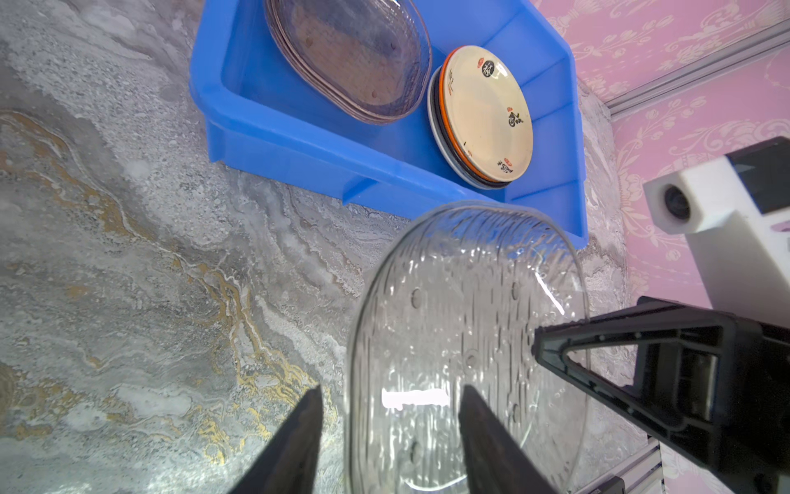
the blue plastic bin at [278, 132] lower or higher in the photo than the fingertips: Higher.
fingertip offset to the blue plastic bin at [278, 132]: Left: 5.6 cm / up: 7.2 cm / forward: 8.1 cm.
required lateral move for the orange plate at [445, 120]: Right.
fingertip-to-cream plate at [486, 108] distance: 34.5 cm.
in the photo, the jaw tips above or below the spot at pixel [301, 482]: Above.
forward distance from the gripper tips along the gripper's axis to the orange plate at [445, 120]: 24.7 cm.
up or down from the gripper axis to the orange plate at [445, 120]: Up.
